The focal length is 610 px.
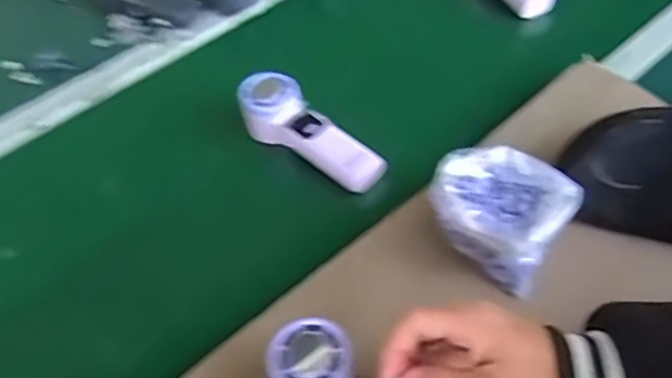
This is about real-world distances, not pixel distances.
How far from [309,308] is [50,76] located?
47.7 cm

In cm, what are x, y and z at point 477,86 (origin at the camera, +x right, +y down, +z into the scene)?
(18.6, -13.5, 79.1)

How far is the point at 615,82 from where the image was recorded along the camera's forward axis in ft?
1.914

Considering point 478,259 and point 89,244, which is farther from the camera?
point 89,244

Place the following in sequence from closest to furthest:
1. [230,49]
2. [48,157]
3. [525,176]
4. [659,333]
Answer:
1. [659,333]
2. [525,176]
3. [48,157]
4. [230,49]

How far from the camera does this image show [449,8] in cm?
80.4

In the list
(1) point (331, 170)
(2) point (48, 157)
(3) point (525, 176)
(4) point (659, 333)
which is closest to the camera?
(4) point (659, 333)

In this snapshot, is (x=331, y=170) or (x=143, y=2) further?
(x=143, y=2)

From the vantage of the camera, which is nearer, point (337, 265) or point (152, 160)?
point (337, 265)

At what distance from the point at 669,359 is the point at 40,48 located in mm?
793

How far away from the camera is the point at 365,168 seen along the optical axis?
59.5cm

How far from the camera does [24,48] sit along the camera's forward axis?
82.6 cm

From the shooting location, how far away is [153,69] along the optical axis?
0.753 metres

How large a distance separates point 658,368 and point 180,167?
1.590 ft

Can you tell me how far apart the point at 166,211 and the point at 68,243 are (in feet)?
0.320

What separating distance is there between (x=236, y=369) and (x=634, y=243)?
353 mm

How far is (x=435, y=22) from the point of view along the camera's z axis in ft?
2.651

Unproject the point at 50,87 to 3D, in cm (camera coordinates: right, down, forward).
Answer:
(-34.0, -12.2, 77.3)

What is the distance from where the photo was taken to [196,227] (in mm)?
630

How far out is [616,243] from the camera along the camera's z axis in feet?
1.700

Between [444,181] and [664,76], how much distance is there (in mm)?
525

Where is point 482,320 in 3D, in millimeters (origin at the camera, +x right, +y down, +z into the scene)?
(88, 78, 358)

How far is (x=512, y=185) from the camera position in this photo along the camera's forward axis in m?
0.507
